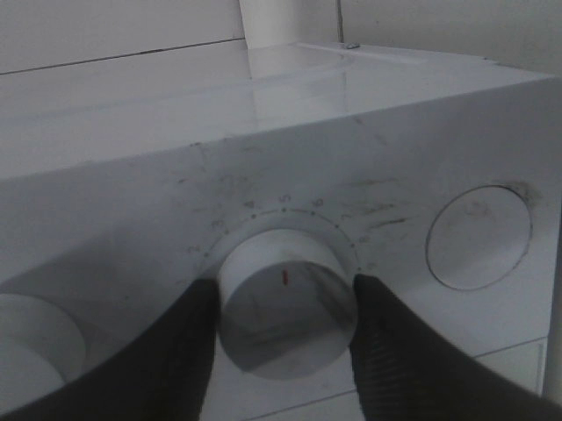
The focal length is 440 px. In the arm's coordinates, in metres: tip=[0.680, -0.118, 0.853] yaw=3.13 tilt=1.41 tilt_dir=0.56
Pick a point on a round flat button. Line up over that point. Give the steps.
Round flat button: at (479, 238)
Where the gripper would land: (281, 307)
Gap right in the picture ≈ -0.010 m (measured parallel to the ground, though from here the point appears right of the landing spot)
Gap up in the picture ≈ 0.001 m
Picture right, in the arm's axes = (cos(yaw), sin(yaw)) = (cos(3.13), sin(3.13)) = (-1.000, 0.012)
Picture up, in the arm's axes = (-sin(yaw), cos(yaw)) = (-0.012, -1.000)
Move = gap right × picture right + gap up × picture up = -0.010 × (-1.000, 0.012) + 0.001 × (-0.012, -1.000) = (0.010, -0.001) m
Goal = tip + move = (0.680, -0.118) + (0.010, -0.001) = (0.690, -0.119) m
Distance to move = √(0.010² + (-0.001)²) = 0.010 m
Lined up to begin with (within 0.02 m)? 0.010 < 0.02, so yes
